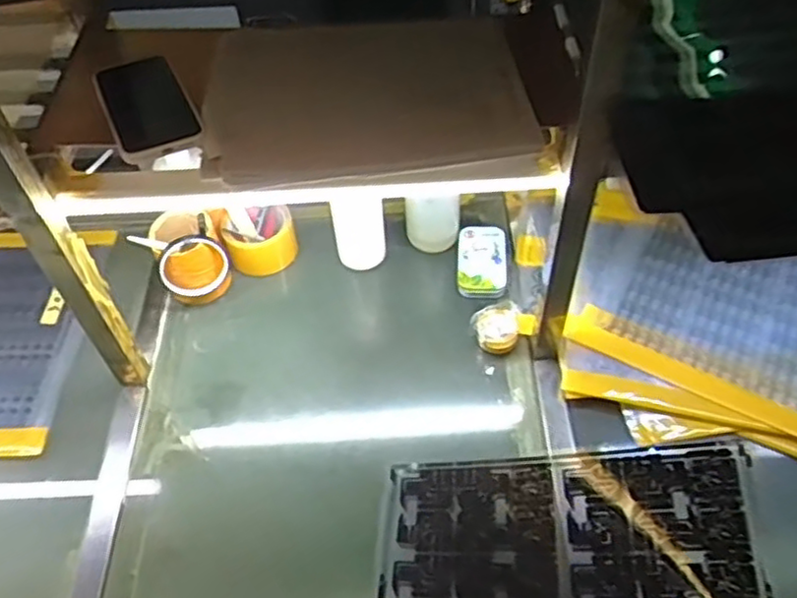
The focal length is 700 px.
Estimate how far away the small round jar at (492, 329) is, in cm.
95.0
